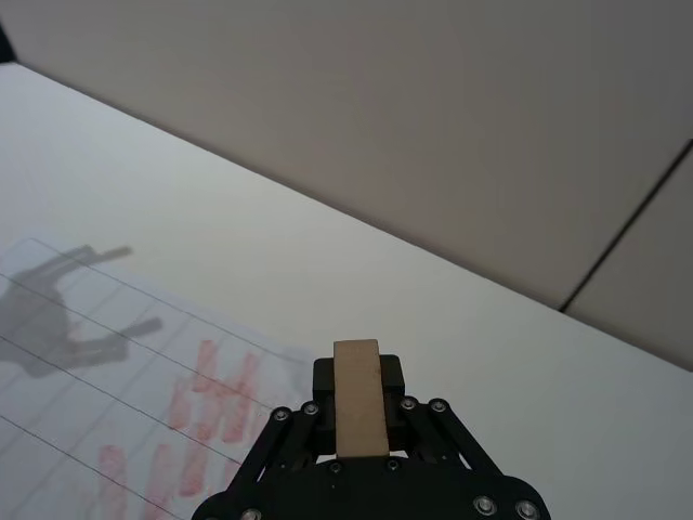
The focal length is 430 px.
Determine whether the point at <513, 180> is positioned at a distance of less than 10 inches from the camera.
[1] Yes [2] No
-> [2] No
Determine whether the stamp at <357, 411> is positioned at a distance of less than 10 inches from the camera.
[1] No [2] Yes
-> [2] Yes
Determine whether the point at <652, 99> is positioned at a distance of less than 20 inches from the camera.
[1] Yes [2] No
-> [1] Yes
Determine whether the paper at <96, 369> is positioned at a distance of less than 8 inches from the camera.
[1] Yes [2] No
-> [2] No
